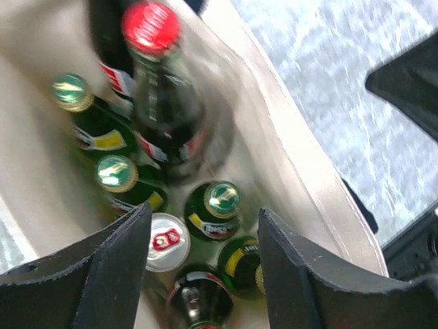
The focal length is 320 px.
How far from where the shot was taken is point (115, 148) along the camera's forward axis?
1.078 ft

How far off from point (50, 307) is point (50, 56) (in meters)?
0.29

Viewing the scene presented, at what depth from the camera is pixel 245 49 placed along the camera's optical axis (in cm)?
21.0

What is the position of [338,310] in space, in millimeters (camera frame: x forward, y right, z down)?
(51, 20, 24)

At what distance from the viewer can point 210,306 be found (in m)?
0.23

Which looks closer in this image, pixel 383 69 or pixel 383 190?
pixel 383 69

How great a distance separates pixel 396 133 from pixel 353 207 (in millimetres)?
356

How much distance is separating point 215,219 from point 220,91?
113mm

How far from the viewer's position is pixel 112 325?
9.5 centimetres

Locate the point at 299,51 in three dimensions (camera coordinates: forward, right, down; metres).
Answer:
(0.490, 0.123, -0.173)

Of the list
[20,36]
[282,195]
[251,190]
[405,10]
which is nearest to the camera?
[282,195]

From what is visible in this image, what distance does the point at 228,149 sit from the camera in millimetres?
352

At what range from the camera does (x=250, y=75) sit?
8.79 inches

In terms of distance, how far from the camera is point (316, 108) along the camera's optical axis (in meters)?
0.47

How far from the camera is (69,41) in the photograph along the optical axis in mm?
296

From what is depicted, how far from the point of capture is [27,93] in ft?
0.91

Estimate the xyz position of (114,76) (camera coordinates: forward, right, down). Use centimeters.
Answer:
(28.5, -9.4, -7.9)

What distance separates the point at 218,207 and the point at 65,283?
6.75 inches

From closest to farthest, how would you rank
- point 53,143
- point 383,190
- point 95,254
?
point 95,254
point 53,143
point 383,190

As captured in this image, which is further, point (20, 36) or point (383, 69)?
point (20, 36)

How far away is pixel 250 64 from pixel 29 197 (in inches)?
6.84

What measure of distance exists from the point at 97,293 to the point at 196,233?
246 millimetres
